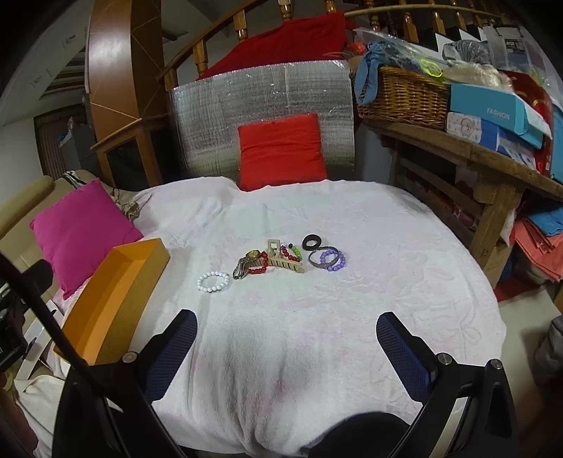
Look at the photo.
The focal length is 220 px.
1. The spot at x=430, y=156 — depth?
around 80.2 cm
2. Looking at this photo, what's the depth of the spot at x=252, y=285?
around 39.8 cm
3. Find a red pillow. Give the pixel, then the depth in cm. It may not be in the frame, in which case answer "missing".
x=281, y=150, 92.8 cm
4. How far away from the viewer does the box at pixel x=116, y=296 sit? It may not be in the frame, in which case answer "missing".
around 40.5 cm
